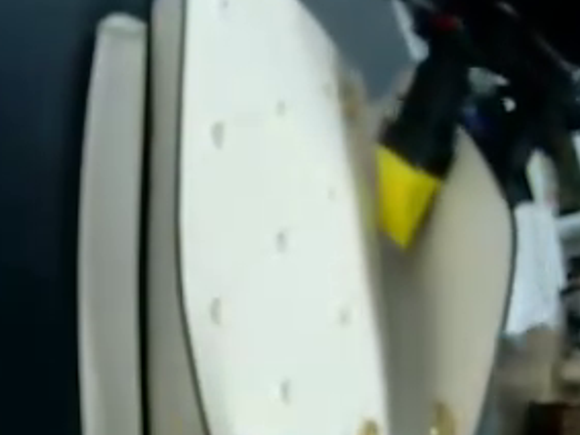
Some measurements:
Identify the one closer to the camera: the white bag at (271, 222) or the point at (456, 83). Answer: the white bag at (271, 222)
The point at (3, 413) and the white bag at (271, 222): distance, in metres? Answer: 0.099 metres
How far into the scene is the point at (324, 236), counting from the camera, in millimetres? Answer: 158 millimetres
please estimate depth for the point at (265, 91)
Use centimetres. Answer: 14.7 centimetres
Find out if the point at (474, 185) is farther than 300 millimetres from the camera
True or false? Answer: false
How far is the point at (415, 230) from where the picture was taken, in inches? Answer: 7.6 inches
